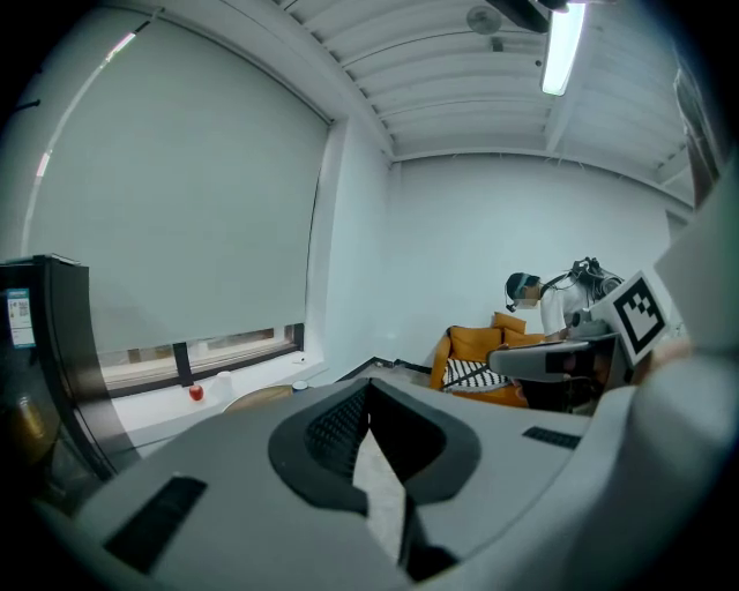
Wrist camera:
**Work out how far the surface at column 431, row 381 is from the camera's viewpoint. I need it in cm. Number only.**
134

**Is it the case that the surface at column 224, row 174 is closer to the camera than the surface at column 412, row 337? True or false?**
True.

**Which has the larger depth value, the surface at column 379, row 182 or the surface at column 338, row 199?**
surface at column 379, row 182

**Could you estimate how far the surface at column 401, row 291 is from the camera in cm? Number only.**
208

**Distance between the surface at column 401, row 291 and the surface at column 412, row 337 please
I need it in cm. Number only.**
57

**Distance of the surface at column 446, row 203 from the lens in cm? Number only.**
181

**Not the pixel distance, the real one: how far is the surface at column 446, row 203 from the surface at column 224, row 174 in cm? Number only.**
207

